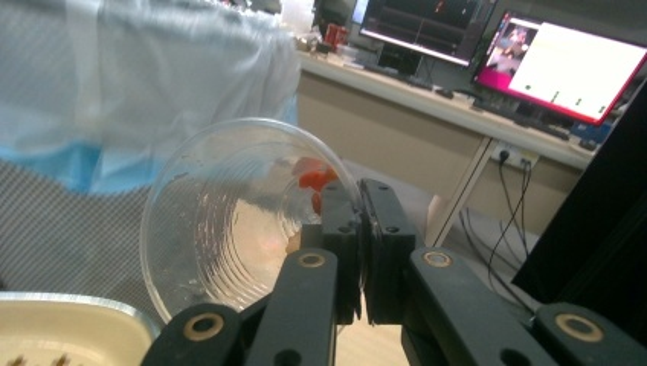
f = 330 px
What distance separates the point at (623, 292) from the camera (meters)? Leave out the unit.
1.14
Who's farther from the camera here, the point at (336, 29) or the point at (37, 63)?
point at (336, 29)
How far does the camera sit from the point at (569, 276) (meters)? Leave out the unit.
1.27
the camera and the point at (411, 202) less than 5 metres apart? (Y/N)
Y
